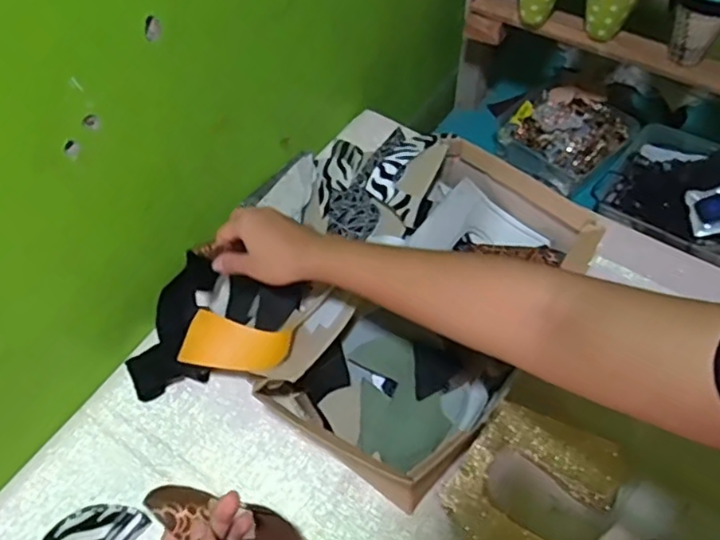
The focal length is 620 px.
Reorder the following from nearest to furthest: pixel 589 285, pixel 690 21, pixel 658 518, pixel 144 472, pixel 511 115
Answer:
1. pixel 589 285
2. pixel 658 518
3. pixel 144 472
4. pixel 690 21
5. pixel 511 115

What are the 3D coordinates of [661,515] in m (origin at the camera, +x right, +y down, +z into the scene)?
(0.260, 0.212, 0.551)

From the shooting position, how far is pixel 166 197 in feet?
1.97

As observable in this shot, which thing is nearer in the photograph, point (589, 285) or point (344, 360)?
point (589, 285)

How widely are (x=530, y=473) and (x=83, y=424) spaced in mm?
441

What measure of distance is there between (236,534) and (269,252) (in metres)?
0.23

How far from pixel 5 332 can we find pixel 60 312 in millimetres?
50

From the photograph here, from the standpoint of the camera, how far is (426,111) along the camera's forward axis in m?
1.02

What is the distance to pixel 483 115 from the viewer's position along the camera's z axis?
1.05 metres

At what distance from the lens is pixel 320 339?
593 millimetres

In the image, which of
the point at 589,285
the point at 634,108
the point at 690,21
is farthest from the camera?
the point at 634,108

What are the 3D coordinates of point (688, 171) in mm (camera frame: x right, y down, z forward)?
(464, -139, 888)

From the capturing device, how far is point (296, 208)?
733mm

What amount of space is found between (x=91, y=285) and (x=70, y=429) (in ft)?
0.56

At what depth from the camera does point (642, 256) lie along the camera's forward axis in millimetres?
706

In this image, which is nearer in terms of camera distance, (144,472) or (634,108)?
(144,472)

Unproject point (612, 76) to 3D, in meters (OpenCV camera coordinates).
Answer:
(0.436, -0.335, 1.076)

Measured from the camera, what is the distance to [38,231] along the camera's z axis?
0.47 meters

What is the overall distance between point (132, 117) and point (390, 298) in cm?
26.6

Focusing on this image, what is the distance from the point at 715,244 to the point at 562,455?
1.401 feet

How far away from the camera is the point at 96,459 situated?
609mm

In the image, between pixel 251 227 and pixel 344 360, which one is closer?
pixel 251 227

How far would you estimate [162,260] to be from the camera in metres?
0.65
